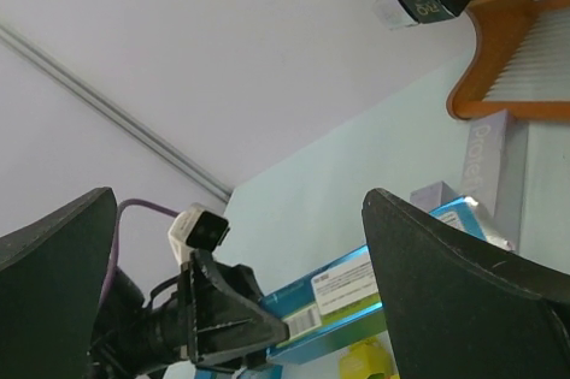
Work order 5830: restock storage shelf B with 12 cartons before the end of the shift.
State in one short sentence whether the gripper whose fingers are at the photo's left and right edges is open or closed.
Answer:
The gripper is open.
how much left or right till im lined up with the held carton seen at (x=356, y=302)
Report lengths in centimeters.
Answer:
right: 8.2 cm
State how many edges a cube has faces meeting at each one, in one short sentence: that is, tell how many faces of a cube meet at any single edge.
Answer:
Two faces of a cube meet at each edge.
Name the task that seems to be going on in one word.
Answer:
Handover
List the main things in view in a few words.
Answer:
Black robot gripper, cartons, ridged wooden-framed board, yellow object
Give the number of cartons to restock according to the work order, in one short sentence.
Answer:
The work order calls for 12 cartons.
